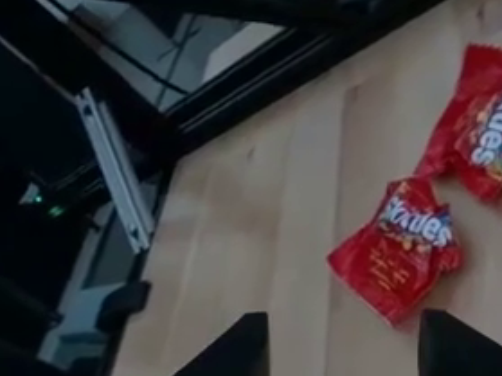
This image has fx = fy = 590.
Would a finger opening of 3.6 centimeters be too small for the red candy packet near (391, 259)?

Yep

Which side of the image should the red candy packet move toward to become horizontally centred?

Left

